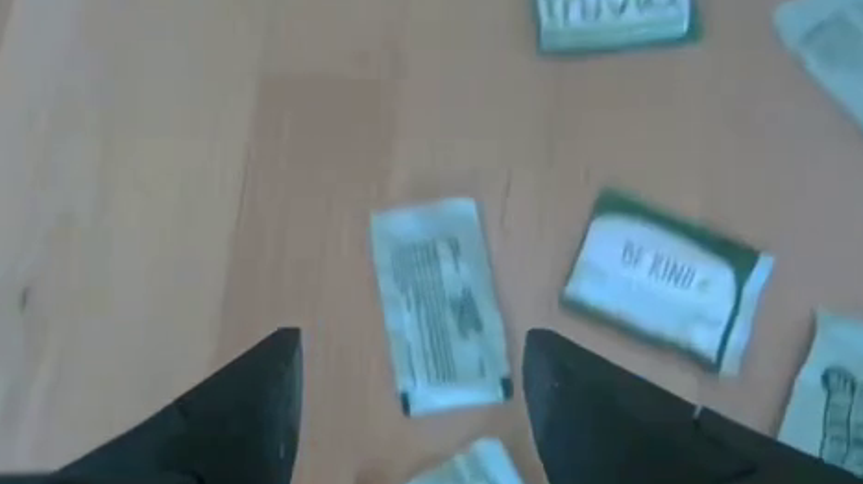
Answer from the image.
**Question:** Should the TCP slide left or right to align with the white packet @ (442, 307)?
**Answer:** right

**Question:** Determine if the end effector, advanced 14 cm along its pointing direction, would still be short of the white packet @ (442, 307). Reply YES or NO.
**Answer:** NO

